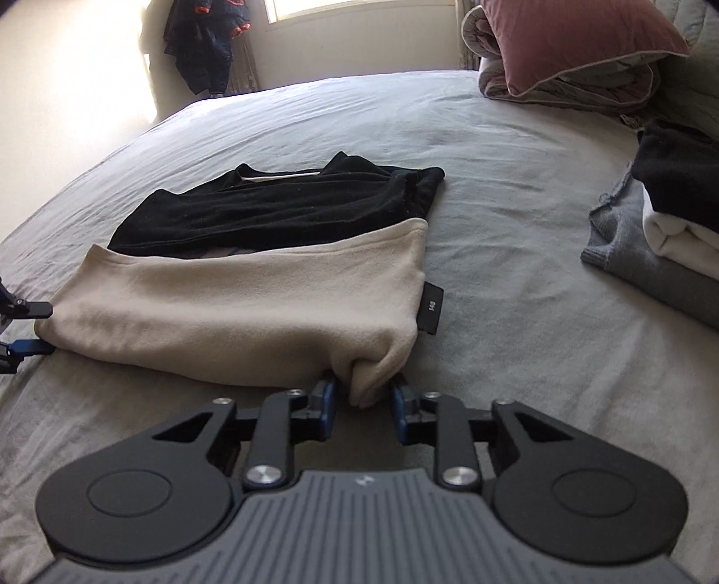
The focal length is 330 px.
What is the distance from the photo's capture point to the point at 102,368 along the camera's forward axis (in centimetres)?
19.8

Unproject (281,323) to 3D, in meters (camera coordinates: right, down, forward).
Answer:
(-0.037, 0.011, 0.151)

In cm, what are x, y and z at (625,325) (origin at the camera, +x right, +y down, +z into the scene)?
(17.4, 1.8, 16.9)

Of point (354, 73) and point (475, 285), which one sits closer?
point (475, 285)

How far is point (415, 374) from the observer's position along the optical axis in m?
0.173

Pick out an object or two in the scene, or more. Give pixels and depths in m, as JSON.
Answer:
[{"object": "black label", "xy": [431, 309], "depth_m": 0.174}, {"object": "black garment", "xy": [279, 202], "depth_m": 0.325}, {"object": "grey bed", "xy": [494, 179], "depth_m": 0.322}, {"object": "beige garment", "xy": [234, 306], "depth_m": 0.183}, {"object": "dark jacket", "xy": [202, 40], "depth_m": 1.622}]

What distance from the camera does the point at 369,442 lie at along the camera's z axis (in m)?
0.148

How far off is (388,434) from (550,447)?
98 millimetres

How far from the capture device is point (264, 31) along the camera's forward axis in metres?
1.869

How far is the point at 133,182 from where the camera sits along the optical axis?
582mm

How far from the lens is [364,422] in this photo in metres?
0.152

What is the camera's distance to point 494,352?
0.176 meters

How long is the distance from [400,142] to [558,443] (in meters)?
0.461

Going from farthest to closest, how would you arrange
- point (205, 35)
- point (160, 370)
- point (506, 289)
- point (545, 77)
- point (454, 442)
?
point (205, 35) → point (545, 77) → point (506, 289) → point (160, 370) → point (454, 442)

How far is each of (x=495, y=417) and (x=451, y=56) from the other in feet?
7.927

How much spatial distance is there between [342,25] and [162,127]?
151.7 centimetres

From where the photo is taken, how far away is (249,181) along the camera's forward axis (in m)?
0.389

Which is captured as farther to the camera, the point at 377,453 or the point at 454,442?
the point at 377,453
